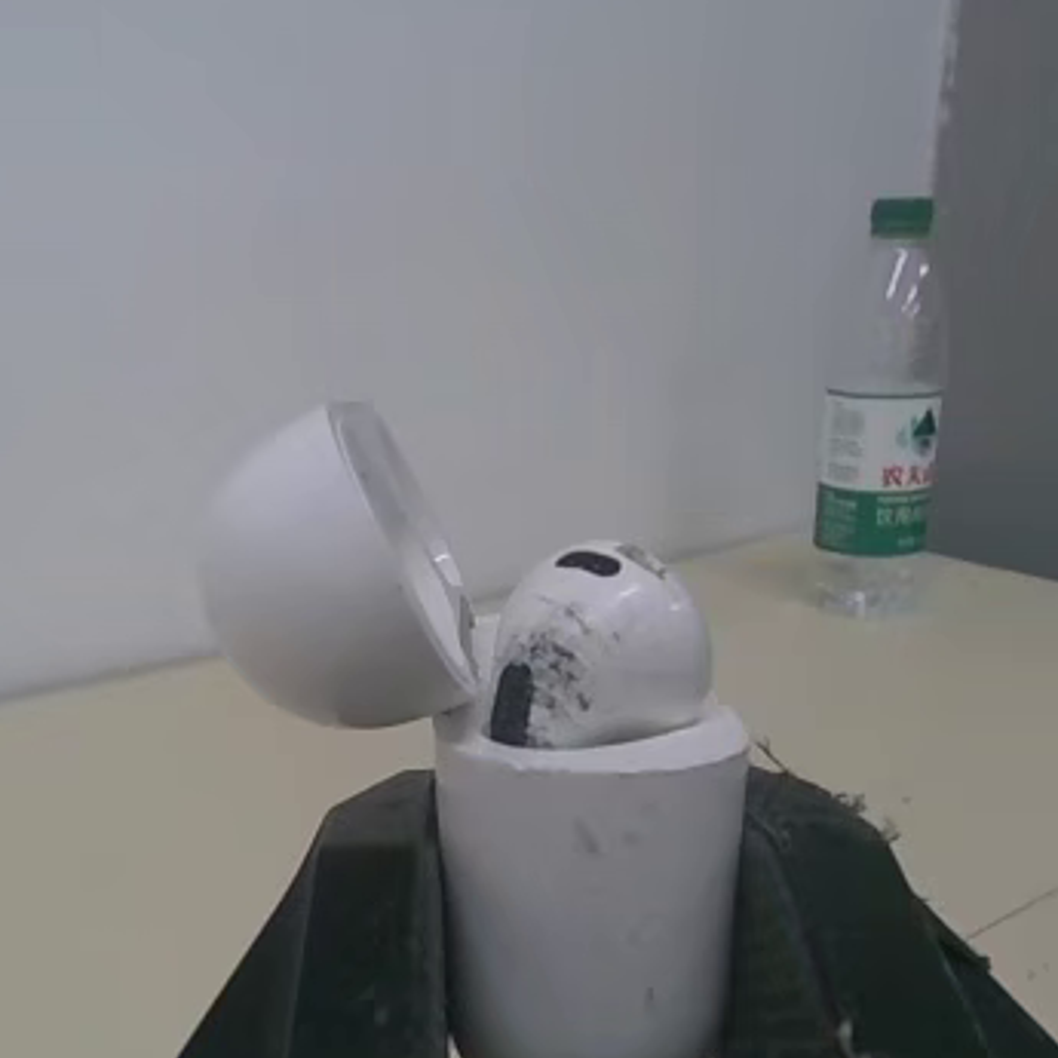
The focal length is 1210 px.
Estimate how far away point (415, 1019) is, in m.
0.065
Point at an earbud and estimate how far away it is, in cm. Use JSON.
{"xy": [605, 642], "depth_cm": 7.6}
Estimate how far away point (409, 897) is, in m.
0.074
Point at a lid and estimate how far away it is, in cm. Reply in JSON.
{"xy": [338, 614], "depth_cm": 7.2}
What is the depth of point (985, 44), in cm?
85.2
